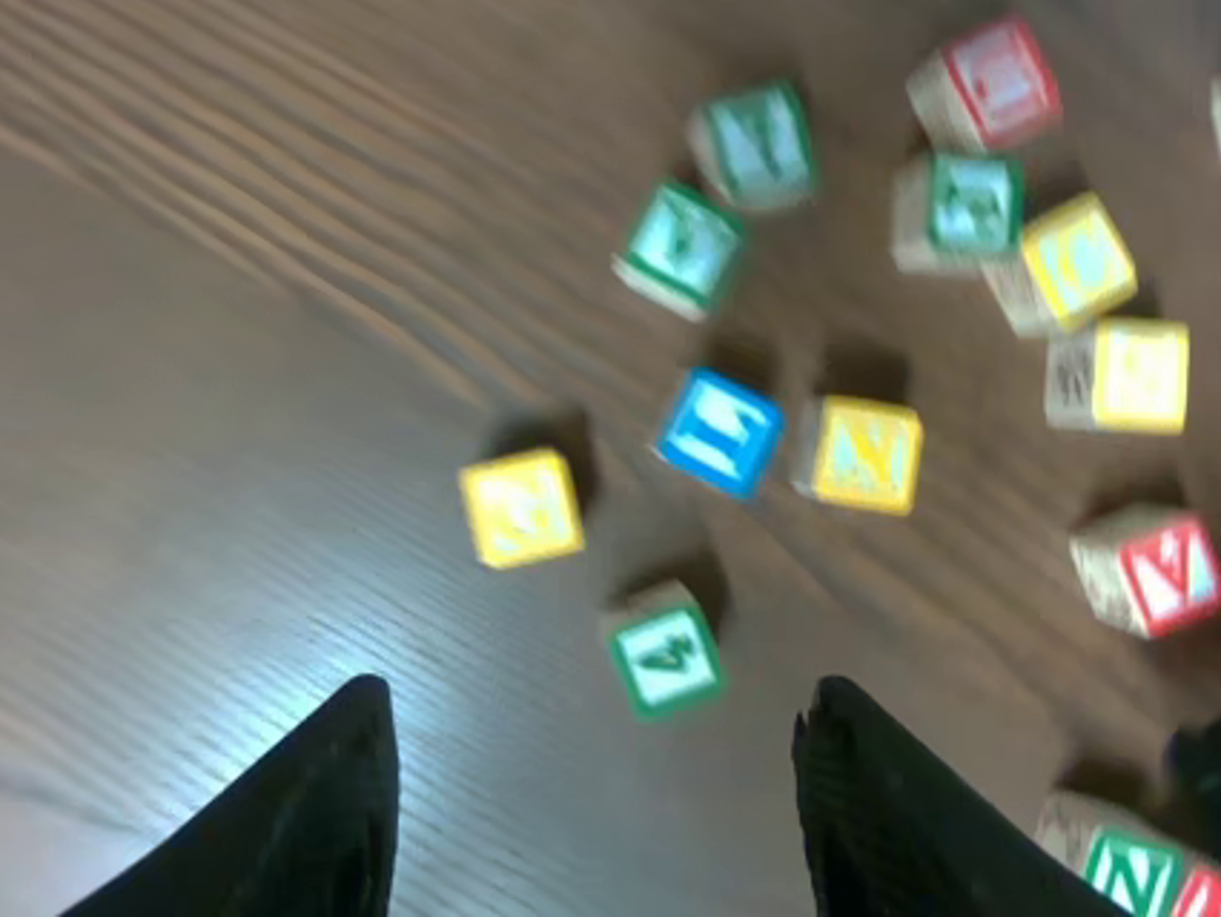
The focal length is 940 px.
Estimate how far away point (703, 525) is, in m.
0.318
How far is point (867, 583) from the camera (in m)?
0.319
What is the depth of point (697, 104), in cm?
32.0
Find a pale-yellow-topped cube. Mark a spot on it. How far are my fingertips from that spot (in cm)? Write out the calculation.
Where the fingertips would meet: pixel (579, 731), depth ≈ 9.5 cm
Pale-yellow-topped cube: pixel (1076, 253), depth ≈ 29.1 cm
Ahead = object depth − fingertip depth = 29.1 − 9.5 = 19.6 cm
Right of the fingertips ≈ 15.4 cm
Down from the fingertips ≈ -8.0 cm
Total distance = √(ahead² + right² + down²) = √(19.6² + 15.4² + (-8.0)²) = 26.2 cm
